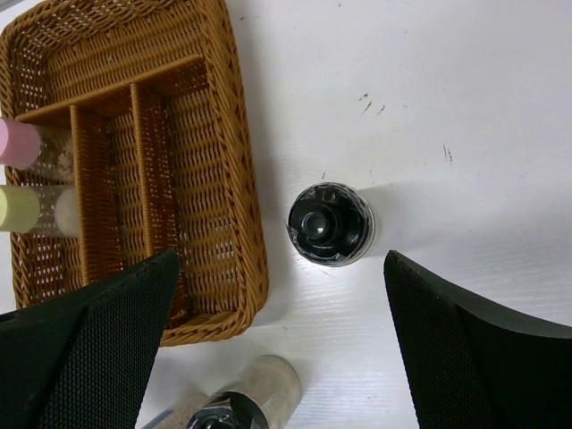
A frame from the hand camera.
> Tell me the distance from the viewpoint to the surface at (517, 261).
Roughly 30.1 cm.
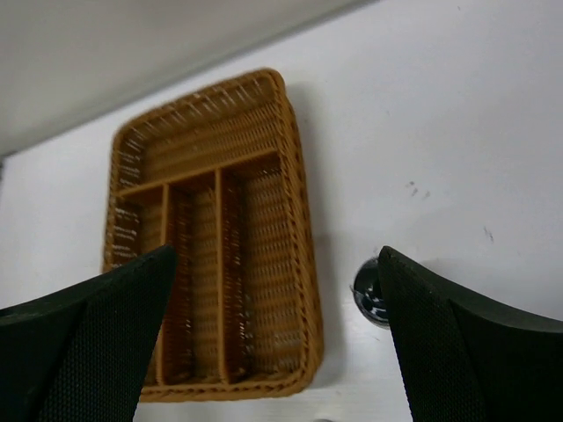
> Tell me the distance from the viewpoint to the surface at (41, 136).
Roughly 72.9 cm.
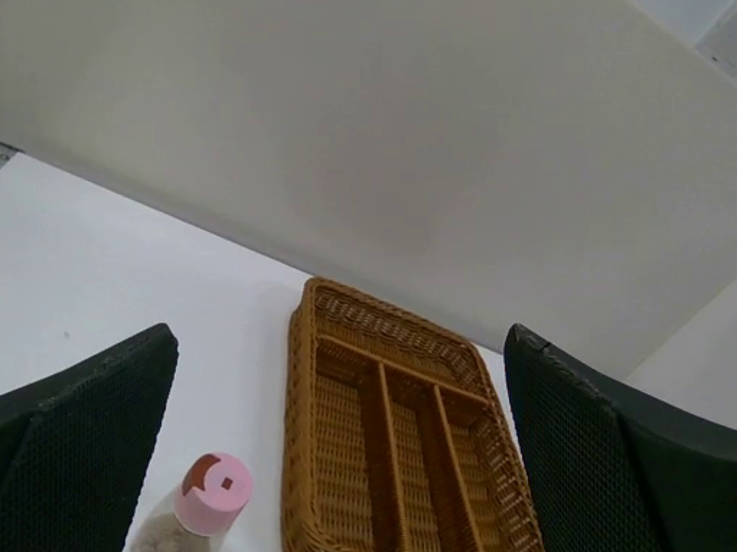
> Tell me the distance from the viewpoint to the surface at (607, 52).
Roughly 74.4 cm.
